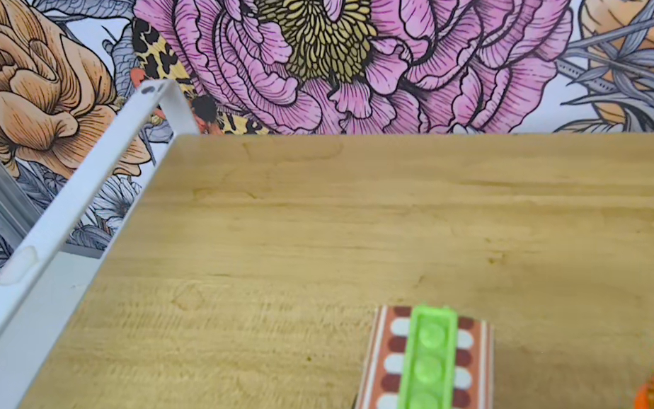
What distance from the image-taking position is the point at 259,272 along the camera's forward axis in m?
0.155

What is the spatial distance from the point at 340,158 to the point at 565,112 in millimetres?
232

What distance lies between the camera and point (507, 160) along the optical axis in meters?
0.174

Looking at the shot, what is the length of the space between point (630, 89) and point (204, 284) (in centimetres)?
30.9

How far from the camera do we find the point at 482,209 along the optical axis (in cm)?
15.9

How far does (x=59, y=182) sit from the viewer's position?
2.125 feet

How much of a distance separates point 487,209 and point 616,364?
0.062 meters

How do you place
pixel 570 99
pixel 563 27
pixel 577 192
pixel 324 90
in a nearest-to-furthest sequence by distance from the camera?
pixel 577 192 → pixel 563 27 → pixel 570 99 → pixel 324 90

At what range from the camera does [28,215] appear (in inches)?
27.90

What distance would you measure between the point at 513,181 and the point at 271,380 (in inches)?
4.10

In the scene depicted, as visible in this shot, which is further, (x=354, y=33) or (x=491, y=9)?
(x=354, y=33)

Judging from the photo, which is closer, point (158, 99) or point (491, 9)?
point (158, 99)

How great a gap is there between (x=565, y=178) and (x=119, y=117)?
160 mm

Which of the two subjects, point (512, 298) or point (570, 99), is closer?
point (512, 298)

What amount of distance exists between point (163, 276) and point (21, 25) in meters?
0.440

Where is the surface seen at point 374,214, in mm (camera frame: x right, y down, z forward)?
(17, 4, 165)

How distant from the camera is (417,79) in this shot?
1.225 feet

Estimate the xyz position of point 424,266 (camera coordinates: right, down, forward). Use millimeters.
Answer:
(31, 19, 145)

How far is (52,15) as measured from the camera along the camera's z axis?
18.72 inches

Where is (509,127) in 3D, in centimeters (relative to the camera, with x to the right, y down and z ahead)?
(14.2, -5.4, 36.6)

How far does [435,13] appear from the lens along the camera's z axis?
1.114ft

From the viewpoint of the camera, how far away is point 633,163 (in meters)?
0.163

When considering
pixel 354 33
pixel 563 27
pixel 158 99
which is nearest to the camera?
pixel 158 99
